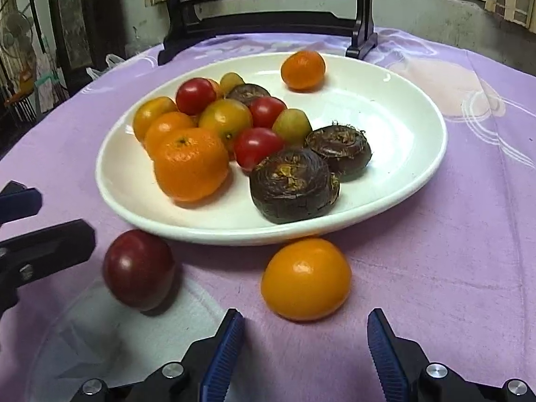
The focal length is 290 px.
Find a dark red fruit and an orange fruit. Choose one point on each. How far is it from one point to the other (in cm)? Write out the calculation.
Dark red fruit: at (139, 270), depth ≈ 11.1 cm
Orange fruit: at (306, 279), depth ≈ 11.1 cm
Gap in the image plane ≈ 7.4 cm
Depth gap = 11.1 - 11.1 = 0.0 cm
Straight-line distance = sqrt(gap in the image plane^2 + depth gap^2) = sqrt(7.4^2 + 0.0^2) = 7.4 cm
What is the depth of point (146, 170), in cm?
18.6
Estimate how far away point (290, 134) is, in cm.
17.4
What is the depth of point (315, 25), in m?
0.34
